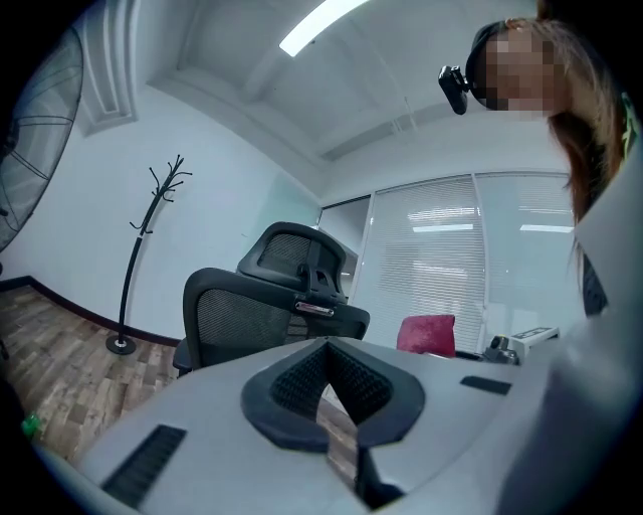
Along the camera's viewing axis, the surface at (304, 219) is 218 centimetres out.
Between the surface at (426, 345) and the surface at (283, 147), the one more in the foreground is the surface at (426, 345).
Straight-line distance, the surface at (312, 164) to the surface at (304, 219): 114 centimetres.
